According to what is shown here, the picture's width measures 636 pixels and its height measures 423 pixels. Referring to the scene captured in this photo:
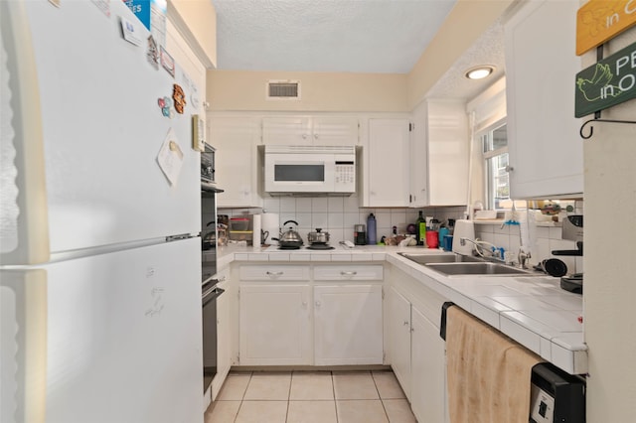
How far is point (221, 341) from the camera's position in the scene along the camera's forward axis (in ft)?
6.34

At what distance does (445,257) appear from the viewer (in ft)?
6.91

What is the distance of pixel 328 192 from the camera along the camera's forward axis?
2.54m

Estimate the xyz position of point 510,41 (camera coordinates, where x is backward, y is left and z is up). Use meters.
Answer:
(-1.25, -0.83, 0.74)

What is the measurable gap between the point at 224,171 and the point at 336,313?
155cm

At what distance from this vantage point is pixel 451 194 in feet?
7.78

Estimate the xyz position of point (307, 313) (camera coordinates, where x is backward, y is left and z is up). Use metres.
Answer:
(-2.21, 0.08, -0.78)

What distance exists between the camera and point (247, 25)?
201 cm

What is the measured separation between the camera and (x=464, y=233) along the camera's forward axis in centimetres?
200

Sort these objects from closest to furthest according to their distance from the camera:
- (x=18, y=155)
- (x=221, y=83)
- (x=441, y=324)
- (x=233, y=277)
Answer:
(x=18, y=155) → (x=441, y=324) → (x=233, y=277) → (x=221, y=83)

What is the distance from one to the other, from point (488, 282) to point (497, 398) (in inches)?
19.8

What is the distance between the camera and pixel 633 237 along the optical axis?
538mm

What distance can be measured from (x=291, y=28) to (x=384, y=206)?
5.25 ft

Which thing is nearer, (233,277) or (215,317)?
(215,317)

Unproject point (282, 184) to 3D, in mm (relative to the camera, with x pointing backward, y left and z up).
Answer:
(-2500, 306, 237)

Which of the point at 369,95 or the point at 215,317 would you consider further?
the point at 369,95

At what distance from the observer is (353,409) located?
5.97 ft

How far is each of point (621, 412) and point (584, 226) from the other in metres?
0.36

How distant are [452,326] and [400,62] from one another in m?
2.22

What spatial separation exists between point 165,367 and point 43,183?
0.57 meters

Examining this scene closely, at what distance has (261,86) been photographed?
2.62 m

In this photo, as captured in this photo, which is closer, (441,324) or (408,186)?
(441,324)

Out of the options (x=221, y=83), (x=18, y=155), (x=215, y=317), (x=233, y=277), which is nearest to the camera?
(x=18, y=155)
